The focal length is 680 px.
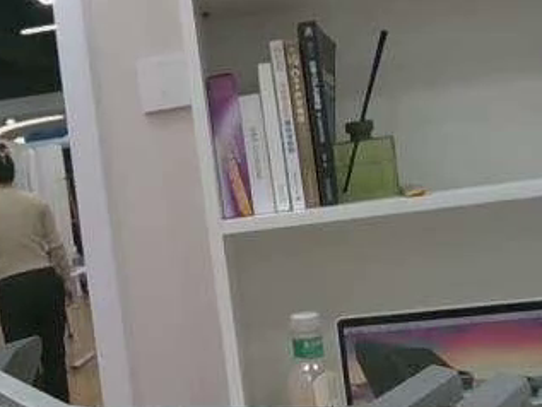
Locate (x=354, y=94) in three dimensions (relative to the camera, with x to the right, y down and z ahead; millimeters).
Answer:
(133, -178, 1136)

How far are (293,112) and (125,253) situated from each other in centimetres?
40.4

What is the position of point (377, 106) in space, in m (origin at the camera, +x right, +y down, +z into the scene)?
(0.168, -0.158, 1.136)

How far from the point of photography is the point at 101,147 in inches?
44.74

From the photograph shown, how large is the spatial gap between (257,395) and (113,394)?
9.62 inches

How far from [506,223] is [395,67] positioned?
1.001 ft

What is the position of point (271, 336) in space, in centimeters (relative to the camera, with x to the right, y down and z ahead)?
(-0.3, 22.2, 114.4)

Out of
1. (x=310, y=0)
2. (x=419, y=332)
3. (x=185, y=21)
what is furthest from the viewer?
(x=310, y=0)

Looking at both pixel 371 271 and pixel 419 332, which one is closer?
pixel 419 332

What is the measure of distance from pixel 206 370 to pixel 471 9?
0.73 meters

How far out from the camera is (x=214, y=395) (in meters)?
1.15

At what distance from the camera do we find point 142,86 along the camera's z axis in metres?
1.13

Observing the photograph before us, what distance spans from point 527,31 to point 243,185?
53.6 centimetres

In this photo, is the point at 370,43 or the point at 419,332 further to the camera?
the point at 370,43

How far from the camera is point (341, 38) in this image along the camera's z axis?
1.13 metres

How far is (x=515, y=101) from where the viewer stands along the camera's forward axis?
44.77 inches

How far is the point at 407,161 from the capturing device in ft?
3.74

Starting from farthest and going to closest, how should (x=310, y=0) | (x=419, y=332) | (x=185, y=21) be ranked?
(x=310, y=0) → (x=185, y=21) → (x=419, y=332)

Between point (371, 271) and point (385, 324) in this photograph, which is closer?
point (385, 324)

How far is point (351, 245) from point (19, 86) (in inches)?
209.54

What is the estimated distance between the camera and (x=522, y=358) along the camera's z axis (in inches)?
32.42

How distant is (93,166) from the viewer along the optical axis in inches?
44.44

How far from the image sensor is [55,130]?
524.1 cm
